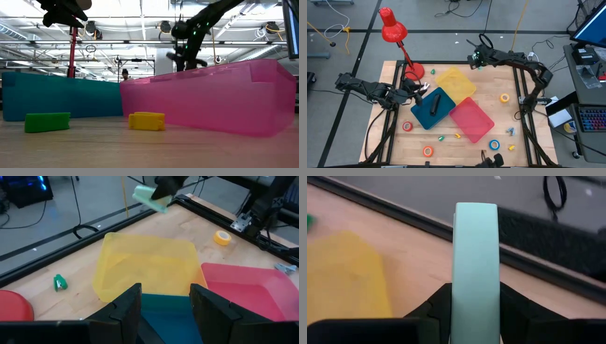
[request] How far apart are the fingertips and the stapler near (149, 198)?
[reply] 40.3 cm
